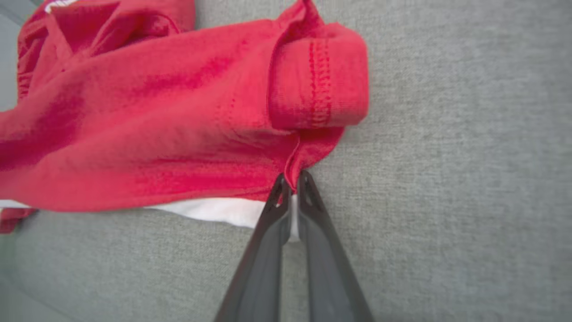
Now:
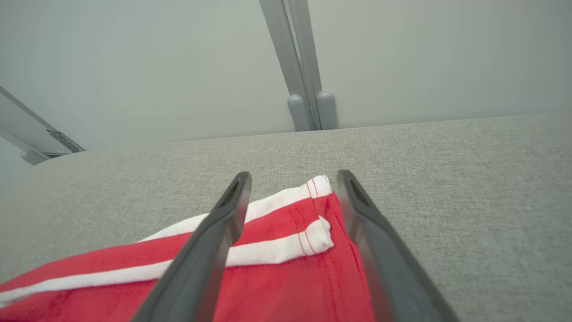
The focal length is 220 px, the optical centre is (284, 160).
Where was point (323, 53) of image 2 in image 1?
out of view
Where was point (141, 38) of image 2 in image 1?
out of view
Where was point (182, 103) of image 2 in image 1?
out of view
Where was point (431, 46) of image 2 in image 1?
out of view
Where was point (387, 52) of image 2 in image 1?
out of view
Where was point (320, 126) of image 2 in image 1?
out of view
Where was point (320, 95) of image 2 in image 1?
out of view
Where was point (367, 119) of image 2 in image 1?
out of view
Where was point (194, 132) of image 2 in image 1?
out of view
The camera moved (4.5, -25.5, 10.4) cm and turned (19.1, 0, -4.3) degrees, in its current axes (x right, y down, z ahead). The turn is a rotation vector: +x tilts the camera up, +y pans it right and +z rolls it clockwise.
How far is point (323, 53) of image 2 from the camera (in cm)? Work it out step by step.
In image 1: out of view, so can't triangulate
Depth ≈ 40.9 cm
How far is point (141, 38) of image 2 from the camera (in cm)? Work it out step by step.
In image 1: out of view, so can't triangulate
Depth ≈ 46.6 cm
